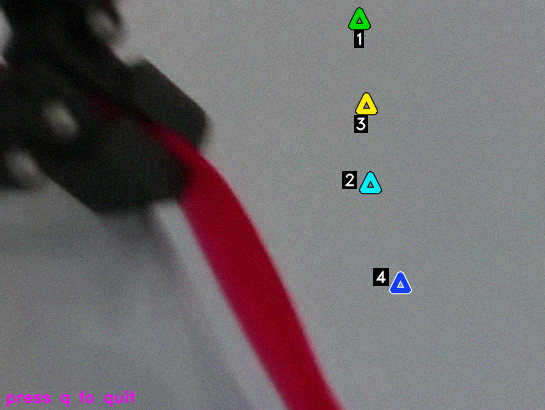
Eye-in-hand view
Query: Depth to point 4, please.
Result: 0.375 meters, roughly.
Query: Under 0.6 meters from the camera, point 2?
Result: yes
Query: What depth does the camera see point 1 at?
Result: About 0.390 meters.
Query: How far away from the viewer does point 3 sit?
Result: Estimated at 0.386 meters.
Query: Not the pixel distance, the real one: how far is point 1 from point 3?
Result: About 0.028 meters.
